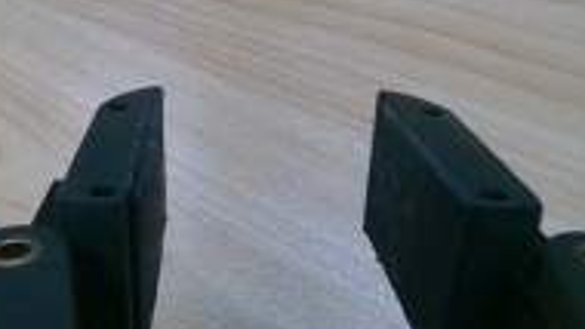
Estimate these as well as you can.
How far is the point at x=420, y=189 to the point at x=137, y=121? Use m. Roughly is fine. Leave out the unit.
0.04
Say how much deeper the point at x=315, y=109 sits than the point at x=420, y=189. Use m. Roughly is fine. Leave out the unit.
0.08
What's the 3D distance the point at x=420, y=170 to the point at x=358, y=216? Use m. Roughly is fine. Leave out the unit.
0.06
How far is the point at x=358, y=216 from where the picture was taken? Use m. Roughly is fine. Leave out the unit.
0.15
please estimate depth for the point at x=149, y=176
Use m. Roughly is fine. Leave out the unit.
0.09
